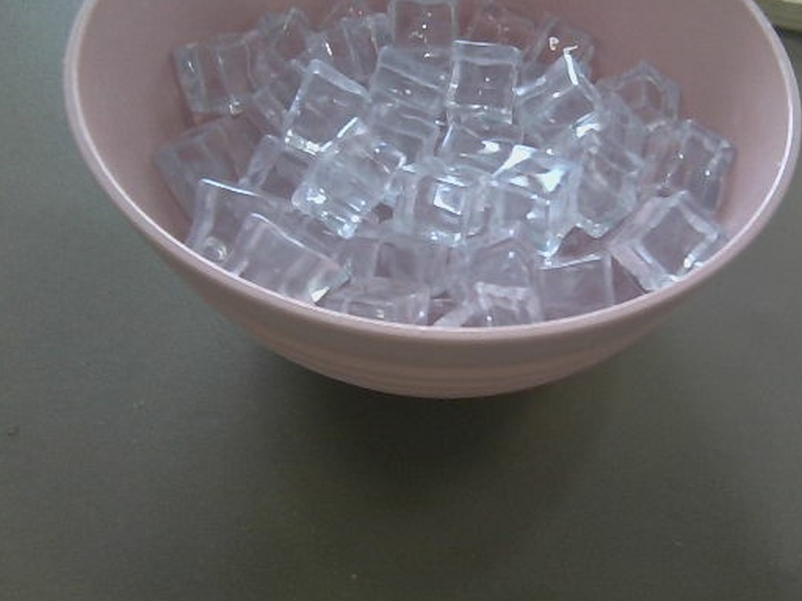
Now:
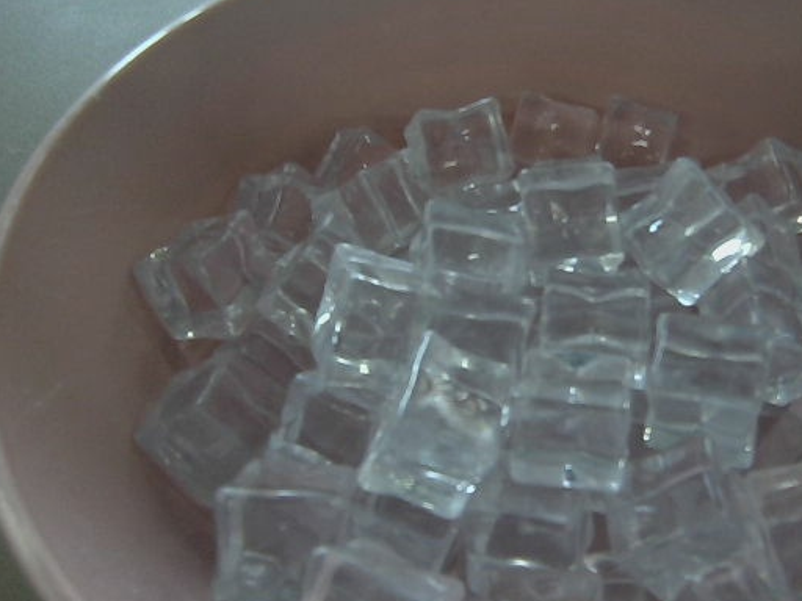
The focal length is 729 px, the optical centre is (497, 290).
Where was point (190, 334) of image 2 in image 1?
[203, 109]
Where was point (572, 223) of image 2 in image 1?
[484, 87]
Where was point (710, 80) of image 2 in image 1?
[620, 16]
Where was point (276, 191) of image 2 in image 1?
[283, 25]
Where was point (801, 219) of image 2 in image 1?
[654, 124]
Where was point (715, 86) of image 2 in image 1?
[623, 22]
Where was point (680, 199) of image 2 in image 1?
[569, 91]
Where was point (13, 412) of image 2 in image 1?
[90, 96]
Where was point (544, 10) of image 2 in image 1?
out of view
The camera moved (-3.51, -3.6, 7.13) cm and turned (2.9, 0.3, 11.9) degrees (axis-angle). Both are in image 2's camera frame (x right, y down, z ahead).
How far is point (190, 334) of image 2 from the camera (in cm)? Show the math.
Same point in image 1: (203, 109)
Lens distortion: small
Without the rotation = (203, 109) rotated by (-2.9, -0.3, -11.9) degrees = (174, 211)
Parallax in y = 211 - 334 = -123 px
Pixels from centre = 211 - 290 = -79 px
Depth = (focal length · move down - pixels from centre · move ahead) / parallax = (729 · (-3.6) - (-79) · 7.13) / (-123) = (-2624.4 - (-563.27)) / (-123) = -2061.13 / (-123) = 16.8 cm
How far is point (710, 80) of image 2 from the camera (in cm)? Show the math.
Same point in image 1: (620, 16)
Lens distortion: small
Without the rotation = (620, 16) rotated by (-2.9, -0.3, -11.9) degrees = (560, 39)
Parallax in x = 560 - 710 = -150 px
Pixels from centre = 560 - 497 = 63 px
Depth = (focal length · move right - pixels from centre · move ahead) / parallax = (729 · (-3.51) - 63 · 7.13) / (-150) = (-2558.79 - 449.19) / (-150) = -3007.98 / (-150) = 20.1 cm
